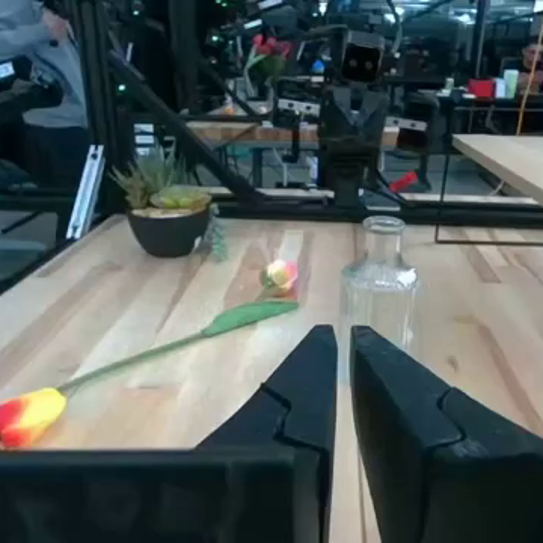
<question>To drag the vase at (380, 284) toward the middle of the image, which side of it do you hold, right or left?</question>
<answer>left</answer>
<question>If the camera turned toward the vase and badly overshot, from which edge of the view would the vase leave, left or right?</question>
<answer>left</answer>
